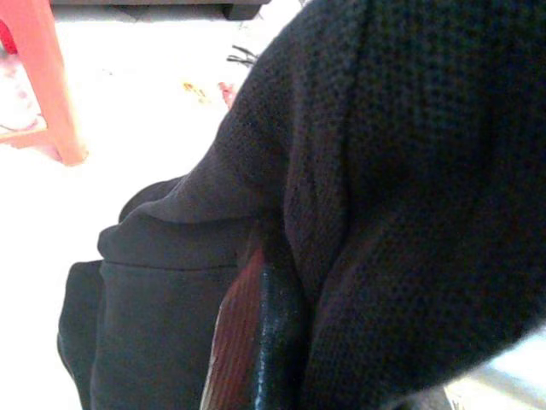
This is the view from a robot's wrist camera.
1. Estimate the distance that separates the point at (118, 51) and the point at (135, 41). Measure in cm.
6.7 centimetres
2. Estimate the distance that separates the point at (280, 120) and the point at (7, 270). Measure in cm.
74.6 centimetres
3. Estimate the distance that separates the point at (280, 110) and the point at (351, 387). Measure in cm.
4.7 centimetres
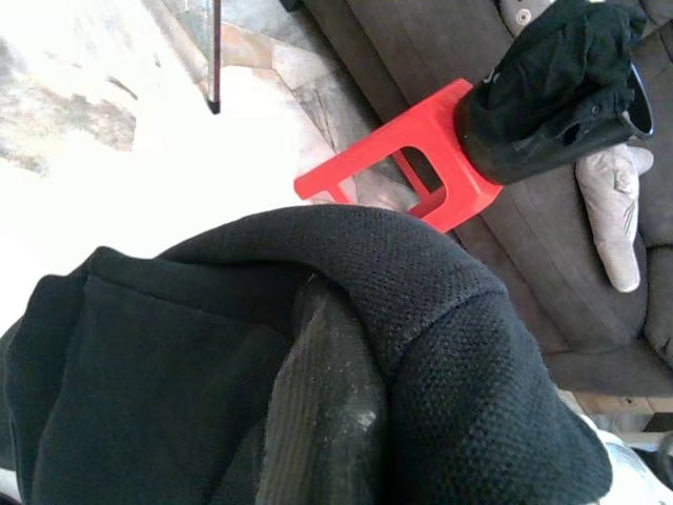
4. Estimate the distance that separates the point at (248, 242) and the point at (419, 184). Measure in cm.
121.4 centimetres
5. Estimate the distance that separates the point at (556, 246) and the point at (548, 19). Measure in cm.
64.5 centimetres
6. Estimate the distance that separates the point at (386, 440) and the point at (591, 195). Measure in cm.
125.1 centimetres
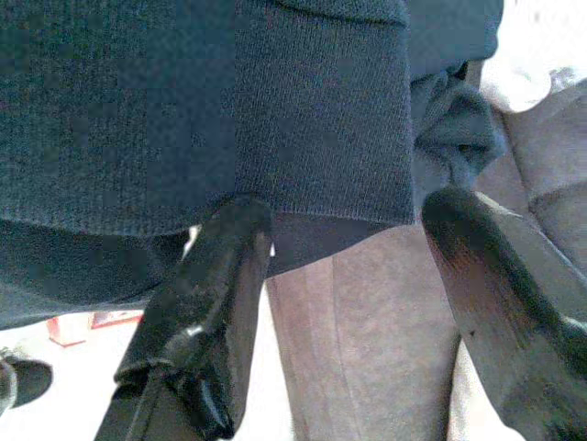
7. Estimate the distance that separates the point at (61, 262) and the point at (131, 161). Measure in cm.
4.2 centimetres
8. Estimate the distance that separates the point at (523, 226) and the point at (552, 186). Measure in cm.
67.3 centimetres
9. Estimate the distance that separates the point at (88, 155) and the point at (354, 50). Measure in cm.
7.4 centimetres
